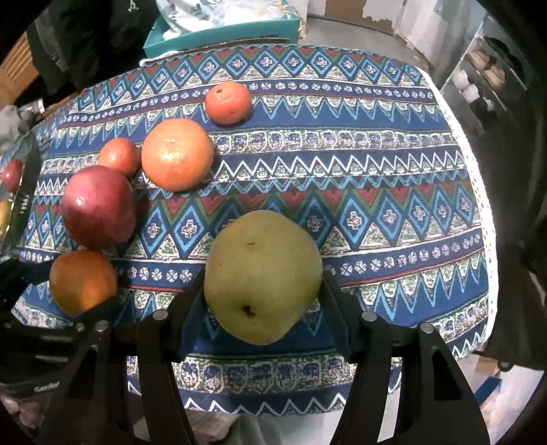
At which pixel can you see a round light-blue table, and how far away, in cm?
No round light-blue table in view, so I can't say.
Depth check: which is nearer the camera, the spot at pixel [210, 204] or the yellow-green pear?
Going with the yellow-green pear.
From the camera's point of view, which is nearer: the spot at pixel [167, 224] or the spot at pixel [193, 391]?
The spot at pixel [193, 391].
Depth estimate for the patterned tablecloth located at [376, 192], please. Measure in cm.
The patterned tablecloth located at [376, 192] sits about 18 centimetres away.
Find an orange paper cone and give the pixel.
I can't spot any orange paper cone.
